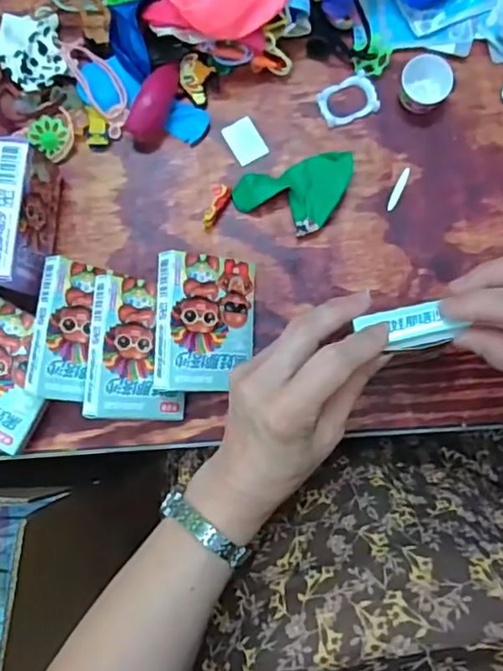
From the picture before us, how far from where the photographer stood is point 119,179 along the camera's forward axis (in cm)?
46.4

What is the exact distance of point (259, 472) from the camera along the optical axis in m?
0.344

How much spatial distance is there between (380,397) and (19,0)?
1.333 feet

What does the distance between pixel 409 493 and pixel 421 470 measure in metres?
0.047

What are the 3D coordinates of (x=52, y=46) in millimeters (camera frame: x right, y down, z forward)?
(-148, -215, 461)

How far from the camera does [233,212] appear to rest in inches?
18.13

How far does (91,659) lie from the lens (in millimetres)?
321

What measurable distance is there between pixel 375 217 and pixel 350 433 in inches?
6.34

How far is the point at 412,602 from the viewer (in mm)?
341

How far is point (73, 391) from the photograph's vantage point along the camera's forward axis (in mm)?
407

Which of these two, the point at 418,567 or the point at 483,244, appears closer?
the point at 418,567

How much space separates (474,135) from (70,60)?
1.013 ft

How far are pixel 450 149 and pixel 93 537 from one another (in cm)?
49.3

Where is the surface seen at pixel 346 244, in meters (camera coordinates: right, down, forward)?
(0.071, -0.067, 0.457)

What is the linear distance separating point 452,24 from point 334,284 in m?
0.220

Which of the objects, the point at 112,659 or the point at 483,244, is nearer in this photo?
the point at 112,659

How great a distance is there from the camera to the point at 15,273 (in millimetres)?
395

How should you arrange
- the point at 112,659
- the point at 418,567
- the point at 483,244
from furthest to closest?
the point at 483,244 → the point at 418,567 → the point at 112,659

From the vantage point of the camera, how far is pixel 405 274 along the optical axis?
0.453 metres

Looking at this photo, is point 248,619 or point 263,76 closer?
point 248,619

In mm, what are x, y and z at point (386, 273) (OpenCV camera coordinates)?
(100, -46, 453)

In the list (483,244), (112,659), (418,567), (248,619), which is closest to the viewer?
(112,659)

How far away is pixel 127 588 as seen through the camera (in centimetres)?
34.8
